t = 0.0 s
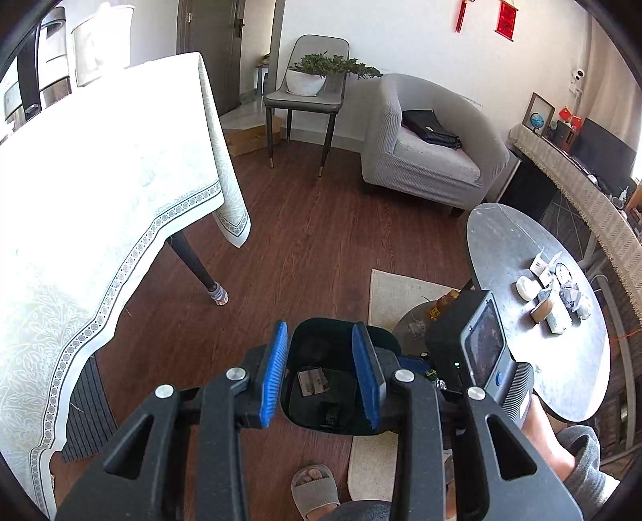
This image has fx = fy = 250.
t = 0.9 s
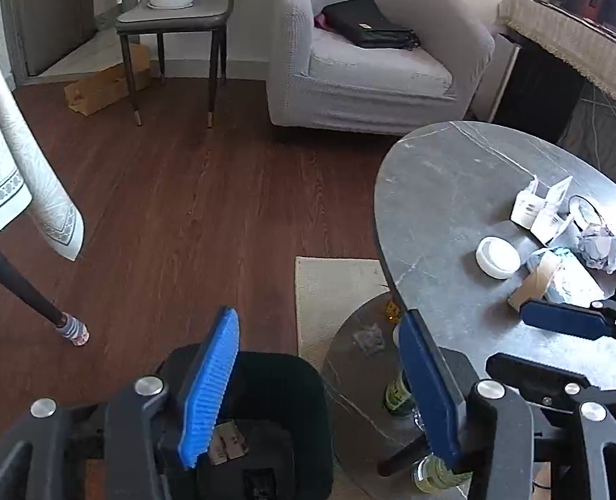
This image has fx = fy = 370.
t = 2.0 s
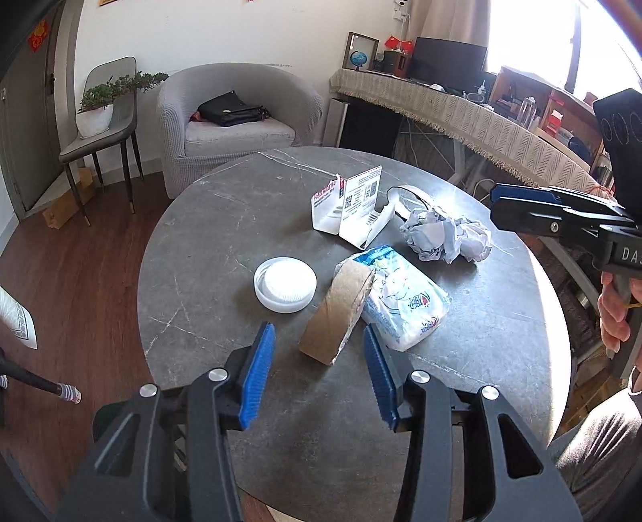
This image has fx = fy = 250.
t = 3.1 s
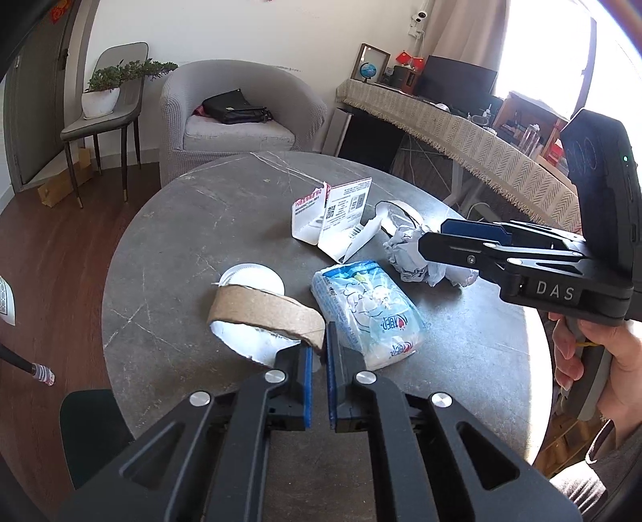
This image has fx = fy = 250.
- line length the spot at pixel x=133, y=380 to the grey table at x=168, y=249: 10.1 cm.
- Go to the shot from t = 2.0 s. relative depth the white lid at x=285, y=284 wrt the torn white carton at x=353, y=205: -5.8 cm.
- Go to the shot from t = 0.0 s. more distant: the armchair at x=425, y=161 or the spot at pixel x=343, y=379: The armchair at x=425, y=161.
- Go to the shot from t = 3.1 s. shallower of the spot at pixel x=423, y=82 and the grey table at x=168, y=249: The grey table at x=168, y=249.
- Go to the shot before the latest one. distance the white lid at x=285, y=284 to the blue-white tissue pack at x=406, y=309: 7.5 cm.
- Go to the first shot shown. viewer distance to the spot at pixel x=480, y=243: 33.0 cm.
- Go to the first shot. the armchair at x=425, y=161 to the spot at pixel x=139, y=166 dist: 111.7 cm.
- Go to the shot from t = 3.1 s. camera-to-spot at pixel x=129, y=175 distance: 108.5 cm.
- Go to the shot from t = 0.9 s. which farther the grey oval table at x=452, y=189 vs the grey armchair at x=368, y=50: The grey armchair.
